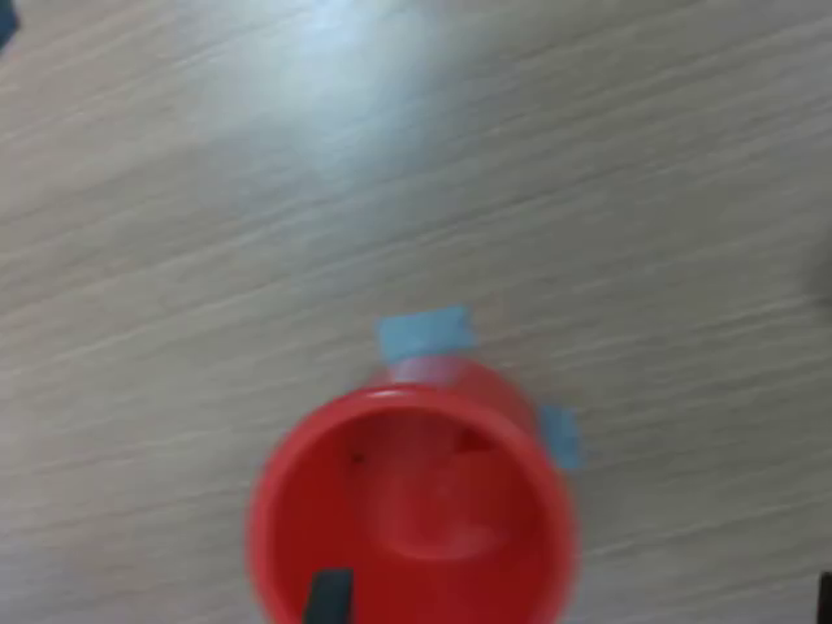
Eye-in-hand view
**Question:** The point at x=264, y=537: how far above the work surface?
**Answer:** 0.076 m

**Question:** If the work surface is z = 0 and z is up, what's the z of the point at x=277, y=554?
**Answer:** 0.074 m

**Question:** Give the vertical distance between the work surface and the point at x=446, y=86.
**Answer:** 0.000 m

